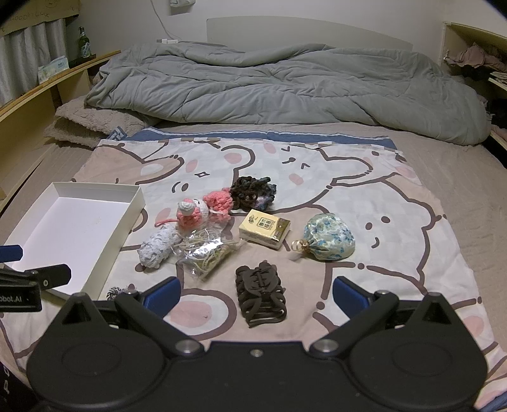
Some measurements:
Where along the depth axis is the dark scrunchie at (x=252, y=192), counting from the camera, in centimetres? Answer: 43.7 centimetres.
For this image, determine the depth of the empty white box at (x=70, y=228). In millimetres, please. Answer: 409 millimetres.
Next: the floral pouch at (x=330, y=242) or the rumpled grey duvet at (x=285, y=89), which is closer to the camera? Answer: The floral pouch.
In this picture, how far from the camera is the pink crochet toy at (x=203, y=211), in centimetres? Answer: 38.5 centimetres.
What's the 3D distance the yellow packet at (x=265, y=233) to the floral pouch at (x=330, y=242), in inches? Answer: 4.1 inches.
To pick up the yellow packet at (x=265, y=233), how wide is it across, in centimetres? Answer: 5.5 centimetres.
